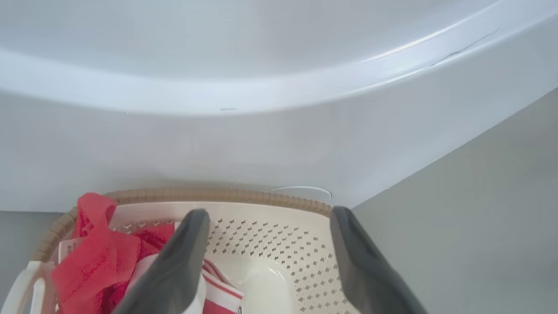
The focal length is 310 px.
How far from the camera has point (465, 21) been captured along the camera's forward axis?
0.192 m

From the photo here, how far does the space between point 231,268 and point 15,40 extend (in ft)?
1.096

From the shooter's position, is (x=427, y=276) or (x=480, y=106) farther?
(x=427, y=276)

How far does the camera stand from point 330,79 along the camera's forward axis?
21.8cm

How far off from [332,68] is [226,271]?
30.4 centimetres

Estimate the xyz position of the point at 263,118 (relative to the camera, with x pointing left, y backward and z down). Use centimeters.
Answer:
(1.1, -22.5, -2.7)

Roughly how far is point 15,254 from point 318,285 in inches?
14.10

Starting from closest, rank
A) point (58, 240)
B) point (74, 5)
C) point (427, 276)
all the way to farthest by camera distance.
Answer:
point (74, 5)
point (58, 240)
point (427, 276)

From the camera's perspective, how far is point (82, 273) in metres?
0.183

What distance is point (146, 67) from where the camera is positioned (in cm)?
19.3

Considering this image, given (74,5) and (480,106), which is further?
(480,106)

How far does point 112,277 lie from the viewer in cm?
19.4

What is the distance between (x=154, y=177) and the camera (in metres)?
0.280

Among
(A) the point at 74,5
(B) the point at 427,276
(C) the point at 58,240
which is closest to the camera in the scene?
(A) the point at 74,5

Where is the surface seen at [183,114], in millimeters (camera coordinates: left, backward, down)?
(65, -211, -28)

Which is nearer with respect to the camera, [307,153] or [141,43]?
[141,43]

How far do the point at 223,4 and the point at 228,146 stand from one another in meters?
0.110

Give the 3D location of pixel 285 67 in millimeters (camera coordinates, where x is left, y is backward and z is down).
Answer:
(-5, -211, -59)

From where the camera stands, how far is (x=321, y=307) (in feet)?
1.188

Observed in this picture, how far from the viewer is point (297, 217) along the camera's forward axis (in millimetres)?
340

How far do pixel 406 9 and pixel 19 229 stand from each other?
0.439m

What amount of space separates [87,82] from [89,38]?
0.097ft

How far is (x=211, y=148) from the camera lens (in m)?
0.249
